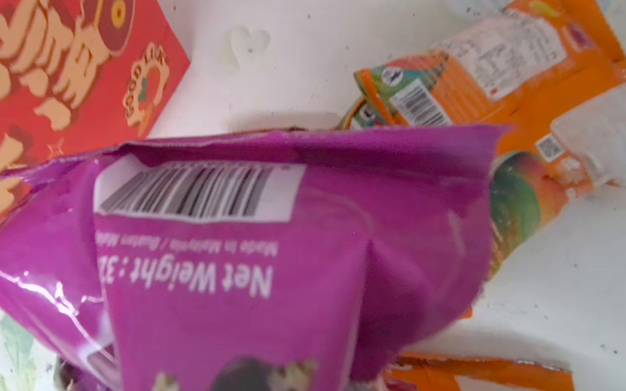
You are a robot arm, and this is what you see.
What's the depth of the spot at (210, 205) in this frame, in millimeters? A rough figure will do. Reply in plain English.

The camera is separated from the spot at (210, 205) by 69 millimeters.

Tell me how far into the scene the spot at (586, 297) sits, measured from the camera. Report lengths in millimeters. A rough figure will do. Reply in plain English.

The z-distance from the camera to the spot at (586, 297) is 290 millimeters.

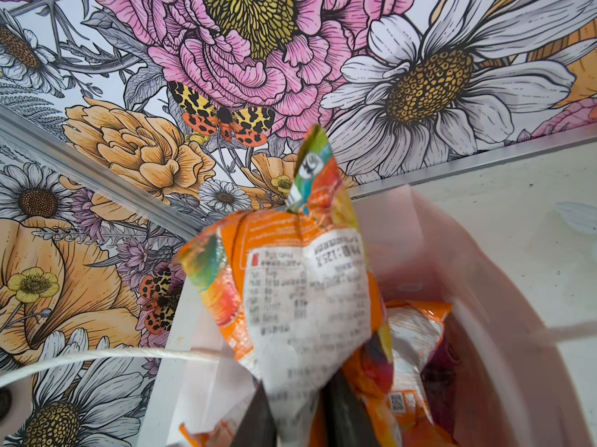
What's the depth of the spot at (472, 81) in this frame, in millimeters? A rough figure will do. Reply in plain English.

The camera is separated from the spot at (472, 81) by 313 millimeters.

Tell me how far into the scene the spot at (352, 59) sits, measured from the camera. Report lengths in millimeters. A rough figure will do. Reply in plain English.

The z-distance from the camera to the spot at (352, 59) is 310 millimeters.

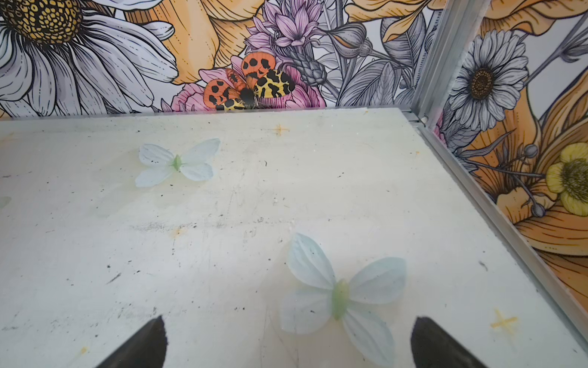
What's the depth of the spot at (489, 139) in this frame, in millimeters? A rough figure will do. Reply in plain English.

The camera is separated from the spot at (489, 139) by 351 millimeters.

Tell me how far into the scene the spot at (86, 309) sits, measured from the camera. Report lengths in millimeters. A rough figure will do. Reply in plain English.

The z-distance from the camera to the spot at (86, 309) is 188 millimeters.

